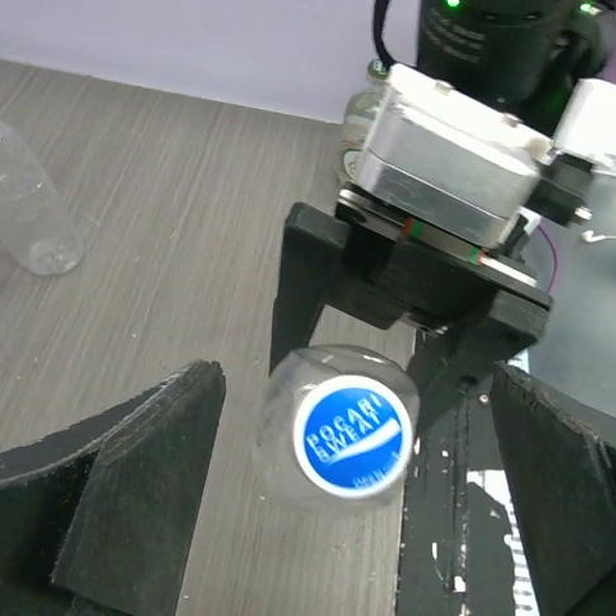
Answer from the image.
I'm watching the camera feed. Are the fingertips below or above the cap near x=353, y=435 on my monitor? The fingertips appear above the cap near x=353, y=435 in the picture.
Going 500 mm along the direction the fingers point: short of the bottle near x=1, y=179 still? No
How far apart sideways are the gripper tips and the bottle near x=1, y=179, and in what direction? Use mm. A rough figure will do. The horizontal offset in the image from the tool tip to the bottle near x=1, y=179 is 305 mm to the left.
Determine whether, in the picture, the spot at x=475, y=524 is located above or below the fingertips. The spot at x=475, y=524 appears below the fingertips in the picture.
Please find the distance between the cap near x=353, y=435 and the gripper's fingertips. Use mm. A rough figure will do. From the end effector fingertips to the cap near x=353, y=435 it is 31 mm.
